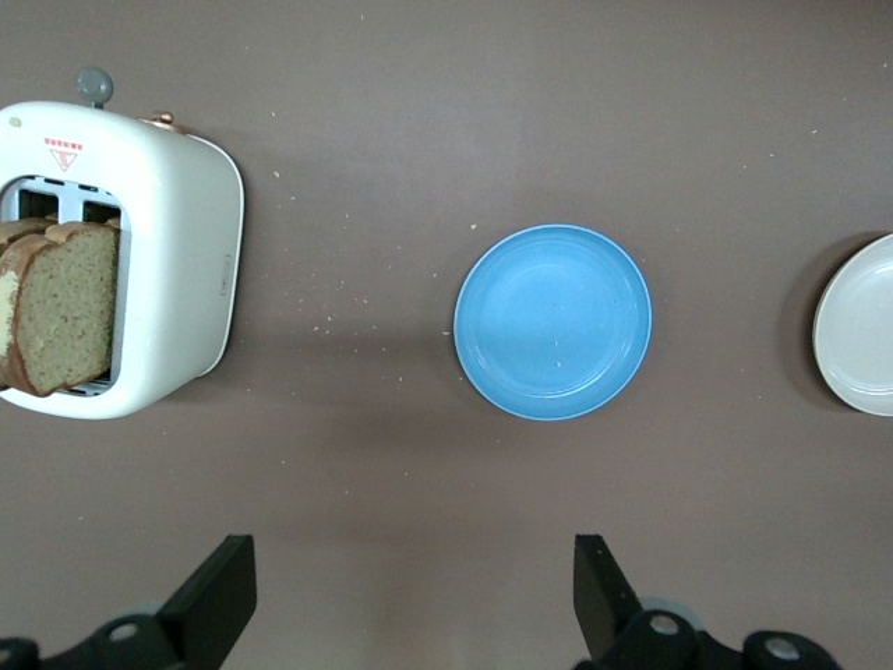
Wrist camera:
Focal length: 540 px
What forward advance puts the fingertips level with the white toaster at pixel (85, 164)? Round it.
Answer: 21 cm
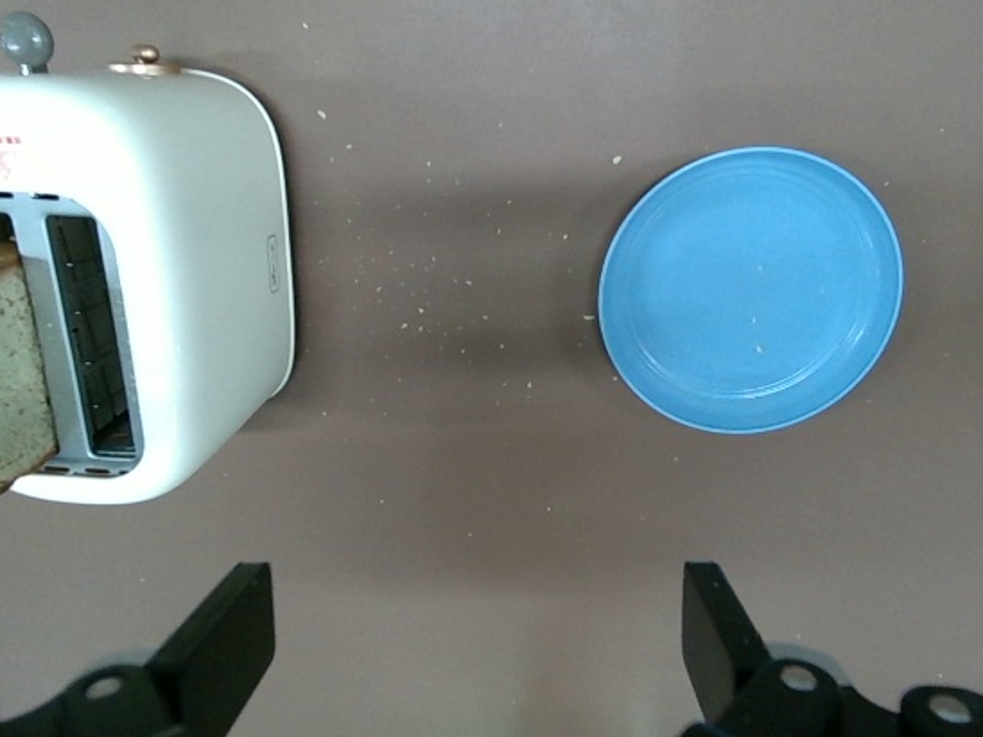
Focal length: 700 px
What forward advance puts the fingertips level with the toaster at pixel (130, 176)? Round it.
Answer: 16 cm
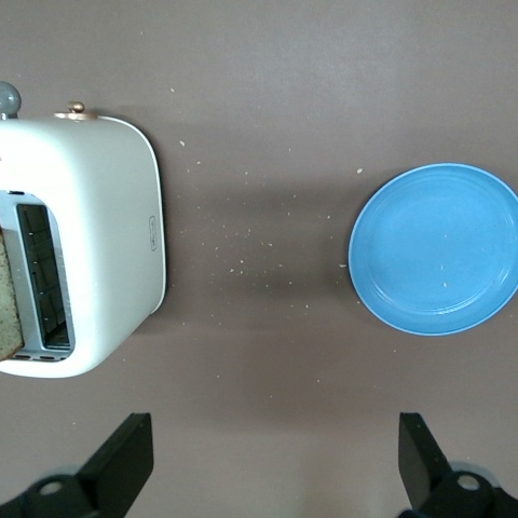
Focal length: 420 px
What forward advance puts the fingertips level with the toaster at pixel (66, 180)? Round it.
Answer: 16 cm
